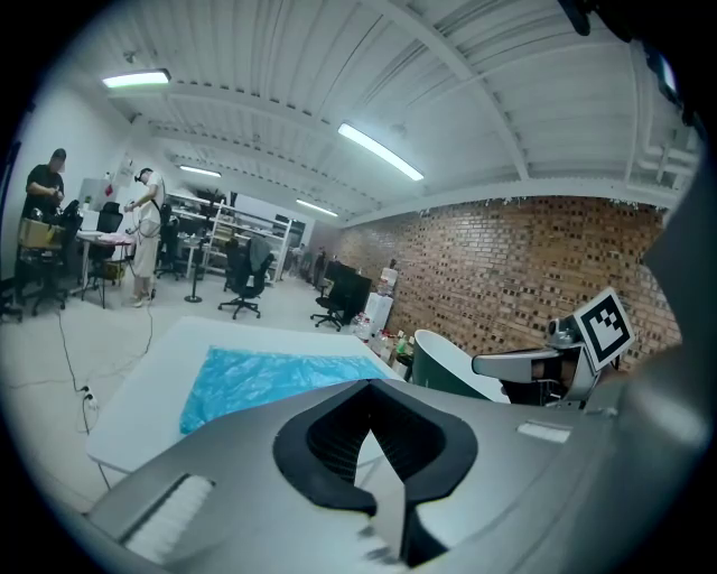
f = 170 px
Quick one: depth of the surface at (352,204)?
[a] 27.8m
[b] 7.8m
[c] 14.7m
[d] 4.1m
[d]
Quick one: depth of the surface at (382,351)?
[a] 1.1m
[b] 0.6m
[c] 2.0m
[c]
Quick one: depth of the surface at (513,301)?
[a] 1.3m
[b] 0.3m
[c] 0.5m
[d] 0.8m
[a]
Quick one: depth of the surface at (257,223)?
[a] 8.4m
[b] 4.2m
[b]
